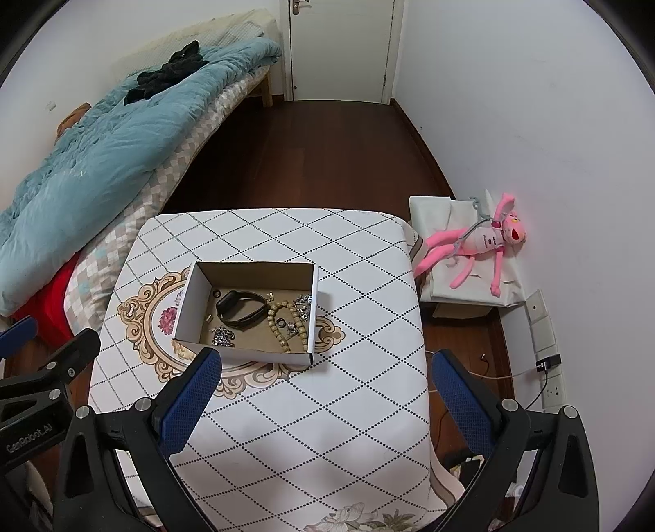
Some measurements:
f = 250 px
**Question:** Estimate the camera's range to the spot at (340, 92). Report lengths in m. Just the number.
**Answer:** 1.729

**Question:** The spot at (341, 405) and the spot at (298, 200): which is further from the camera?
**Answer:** spot at (298, 200)

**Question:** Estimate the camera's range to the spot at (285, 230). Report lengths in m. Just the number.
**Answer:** 0.443

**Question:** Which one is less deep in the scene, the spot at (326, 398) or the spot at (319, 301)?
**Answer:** spot at (326, 398)

